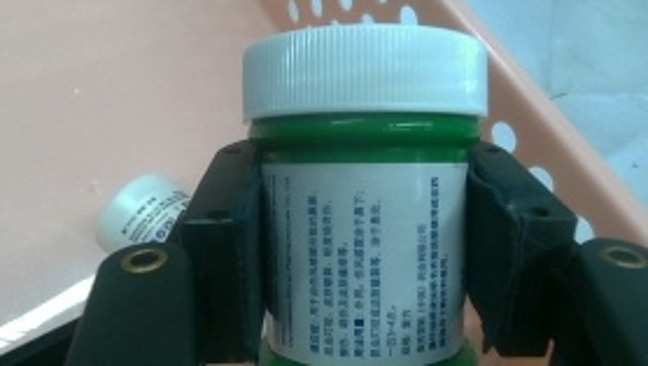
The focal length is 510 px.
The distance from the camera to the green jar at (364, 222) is 7 cm.
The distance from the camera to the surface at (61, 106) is 20 cm.
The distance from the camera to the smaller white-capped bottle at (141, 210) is 15 cm.
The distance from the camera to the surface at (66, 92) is 20 cm.
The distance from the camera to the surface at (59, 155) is 19 cm.
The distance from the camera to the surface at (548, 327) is 6 cm.
